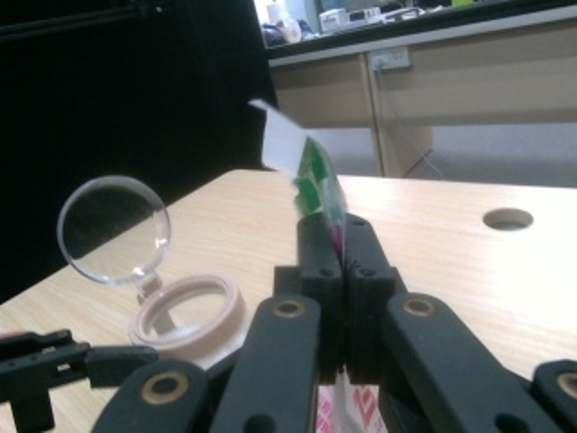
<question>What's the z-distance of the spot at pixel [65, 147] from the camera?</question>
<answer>I'd estimate 103.9 centimetres.</answer>
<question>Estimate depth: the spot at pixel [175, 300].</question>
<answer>Roughly 29.4 centimetres.</answer>
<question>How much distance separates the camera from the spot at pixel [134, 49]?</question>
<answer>Looks like 118.5 centimetres.</answer>
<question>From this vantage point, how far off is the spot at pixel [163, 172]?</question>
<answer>Roughly 127.7 centimetres.</answer>
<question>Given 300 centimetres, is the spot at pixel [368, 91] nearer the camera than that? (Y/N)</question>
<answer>Y</answer>
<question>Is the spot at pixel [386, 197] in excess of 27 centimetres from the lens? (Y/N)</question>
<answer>Y</answer>
